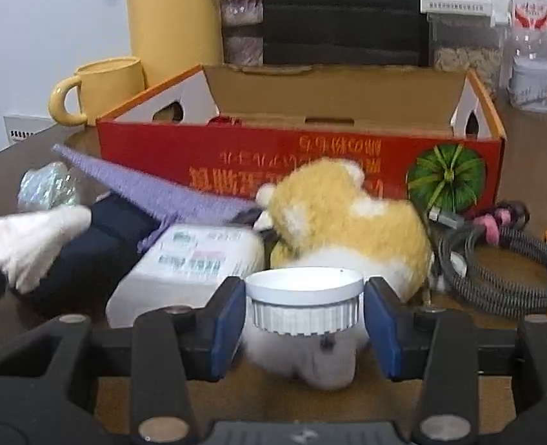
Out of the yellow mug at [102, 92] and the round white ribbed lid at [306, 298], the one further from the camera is the yellow mug.
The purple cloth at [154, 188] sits 12.8 inches from the camera.
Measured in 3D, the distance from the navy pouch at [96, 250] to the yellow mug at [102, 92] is 15.1 inches.
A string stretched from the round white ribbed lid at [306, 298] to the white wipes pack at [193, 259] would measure 5.3 inches.
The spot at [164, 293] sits 9.0 inches from the camera.
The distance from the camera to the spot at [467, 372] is 2.8 inches.
